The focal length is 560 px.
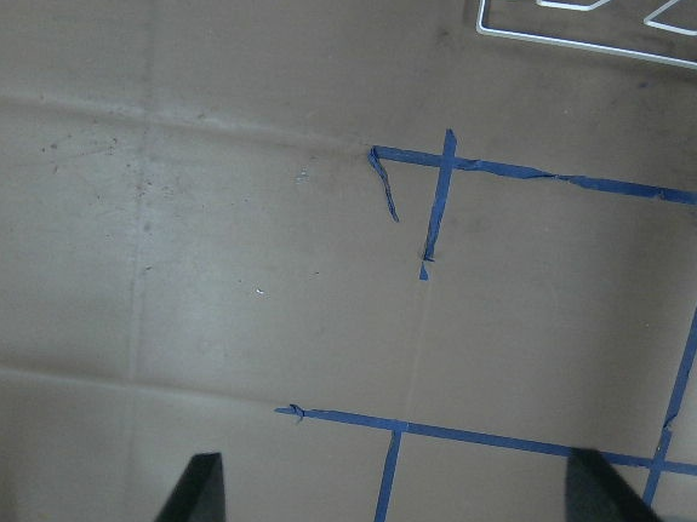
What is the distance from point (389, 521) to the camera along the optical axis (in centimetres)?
52.9

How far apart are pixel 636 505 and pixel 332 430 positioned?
0.419m

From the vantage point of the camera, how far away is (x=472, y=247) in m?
0.475

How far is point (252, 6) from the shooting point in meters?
0.444

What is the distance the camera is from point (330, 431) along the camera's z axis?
51.4 centimetres

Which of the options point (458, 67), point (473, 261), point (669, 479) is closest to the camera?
point (458, 67)

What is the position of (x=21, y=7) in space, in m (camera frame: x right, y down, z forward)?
(-0.264, -0.205, 0.451)

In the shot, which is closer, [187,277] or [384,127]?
[384,127]

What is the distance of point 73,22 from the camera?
0.452 m

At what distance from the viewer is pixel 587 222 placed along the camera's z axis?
46.6 centimetres

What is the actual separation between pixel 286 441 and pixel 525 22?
1.353ft

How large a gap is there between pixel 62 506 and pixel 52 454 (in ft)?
0.182

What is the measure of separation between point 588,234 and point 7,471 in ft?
1.891

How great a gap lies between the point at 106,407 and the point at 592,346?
1.447ft

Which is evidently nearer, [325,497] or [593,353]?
[593,353]

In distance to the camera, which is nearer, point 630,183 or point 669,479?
point 630,183

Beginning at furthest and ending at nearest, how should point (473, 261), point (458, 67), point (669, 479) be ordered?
1. point (669, 479)
2. point (473, 261)
3. point (458, 67)

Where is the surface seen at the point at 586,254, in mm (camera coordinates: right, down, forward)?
(201, -5, 472)

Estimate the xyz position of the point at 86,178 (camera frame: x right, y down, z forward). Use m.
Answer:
(-0.222, -0.070, 0.477)

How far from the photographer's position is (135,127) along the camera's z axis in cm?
46.7

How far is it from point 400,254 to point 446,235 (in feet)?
0.138

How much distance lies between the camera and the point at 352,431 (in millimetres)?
513

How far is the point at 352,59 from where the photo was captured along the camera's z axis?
0.449m
